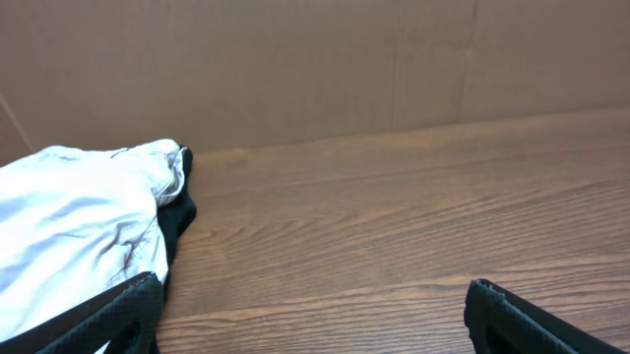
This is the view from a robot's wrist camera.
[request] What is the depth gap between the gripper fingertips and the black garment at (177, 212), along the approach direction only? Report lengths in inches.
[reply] 10.5 in from the fingertips.
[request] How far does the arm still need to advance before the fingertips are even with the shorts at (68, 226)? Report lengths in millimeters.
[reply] About 170 mm, forward only.
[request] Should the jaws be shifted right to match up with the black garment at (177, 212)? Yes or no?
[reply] No
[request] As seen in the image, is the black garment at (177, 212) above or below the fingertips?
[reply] In the image, the black garment at (177, 212) is above the fingertips.
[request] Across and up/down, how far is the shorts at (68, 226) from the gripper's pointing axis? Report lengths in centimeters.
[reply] To center the shorts at (68, 226) on the tool axis, the gripper moves 22.8 cm to the left and 9.6 cm down.
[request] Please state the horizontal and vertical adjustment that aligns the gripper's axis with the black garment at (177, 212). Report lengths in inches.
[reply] Move the gripper 6.8 in to the left and 5.6 in down.
